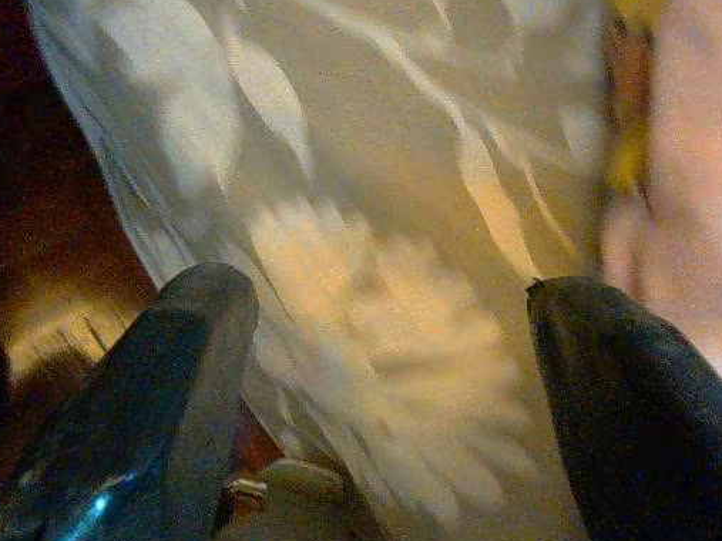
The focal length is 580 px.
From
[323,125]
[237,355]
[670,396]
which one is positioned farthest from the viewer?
[323,125]

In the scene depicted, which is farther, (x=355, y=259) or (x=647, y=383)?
(x=355, y=259)

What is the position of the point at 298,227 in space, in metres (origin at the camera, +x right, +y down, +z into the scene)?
(-0.018, -0.013, 0.165)

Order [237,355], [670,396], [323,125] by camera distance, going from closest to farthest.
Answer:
[670,396] < [237,355] < [323,125]

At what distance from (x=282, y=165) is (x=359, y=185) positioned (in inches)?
0.94

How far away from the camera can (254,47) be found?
0.498ft

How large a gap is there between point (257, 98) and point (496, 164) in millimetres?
67

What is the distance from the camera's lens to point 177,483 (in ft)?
0.204

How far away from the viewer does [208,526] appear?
0.076 m

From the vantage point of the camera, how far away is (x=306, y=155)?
156mm

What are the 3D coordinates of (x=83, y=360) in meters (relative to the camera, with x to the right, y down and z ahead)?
(-0.231, 0.075, 0.475)

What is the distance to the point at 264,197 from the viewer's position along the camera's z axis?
0.545 feet

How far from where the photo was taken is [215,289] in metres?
0.087

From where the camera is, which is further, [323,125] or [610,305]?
[323,125]

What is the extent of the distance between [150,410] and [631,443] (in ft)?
0.185

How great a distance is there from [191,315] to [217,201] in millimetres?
103

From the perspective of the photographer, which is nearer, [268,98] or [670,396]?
[670,396]

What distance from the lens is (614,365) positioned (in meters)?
0.073

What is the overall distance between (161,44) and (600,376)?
14.4 cm

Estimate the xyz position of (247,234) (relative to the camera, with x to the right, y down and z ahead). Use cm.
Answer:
(-3.5, -1.1, 17.4)

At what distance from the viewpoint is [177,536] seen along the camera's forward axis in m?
0.064

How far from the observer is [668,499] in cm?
6.3
